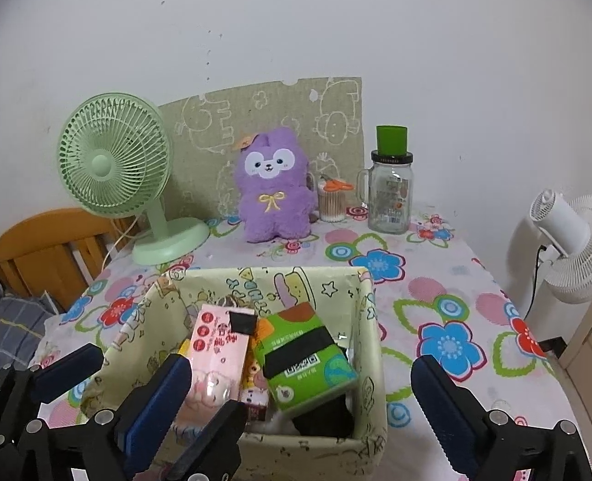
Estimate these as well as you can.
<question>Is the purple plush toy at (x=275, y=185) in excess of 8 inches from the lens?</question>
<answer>Yes</answer>
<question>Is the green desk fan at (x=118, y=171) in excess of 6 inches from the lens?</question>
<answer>Yes</answer>
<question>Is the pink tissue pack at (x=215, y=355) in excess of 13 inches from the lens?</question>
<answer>No</answer>
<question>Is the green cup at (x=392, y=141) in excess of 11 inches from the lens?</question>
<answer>Yes</answer>
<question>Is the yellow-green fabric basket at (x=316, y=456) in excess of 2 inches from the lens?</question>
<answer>Yes</answer>
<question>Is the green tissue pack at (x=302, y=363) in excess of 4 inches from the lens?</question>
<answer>Yes</answer>
